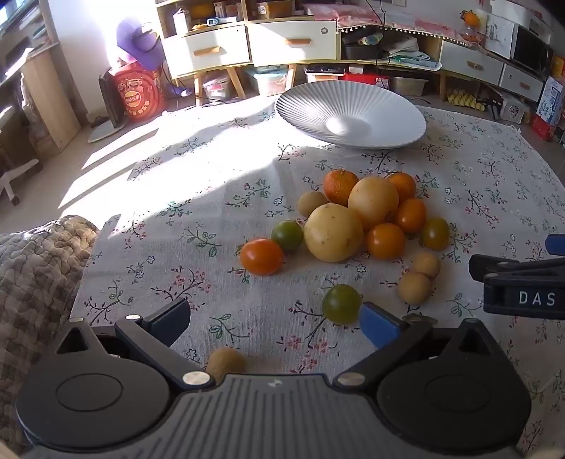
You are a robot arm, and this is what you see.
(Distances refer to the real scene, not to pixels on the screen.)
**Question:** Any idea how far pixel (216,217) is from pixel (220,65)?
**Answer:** 41.6 in

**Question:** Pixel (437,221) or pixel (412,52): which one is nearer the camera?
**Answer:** pixel (437,221)

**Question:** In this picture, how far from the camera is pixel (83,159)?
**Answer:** 41.0 in

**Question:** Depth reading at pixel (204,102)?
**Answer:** 45.0 in

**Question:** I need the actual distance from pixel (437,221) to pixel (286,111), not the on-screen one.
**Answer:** 9.3 in

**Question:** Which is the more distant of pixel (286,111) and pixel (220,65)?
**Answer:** pixel (220,65)

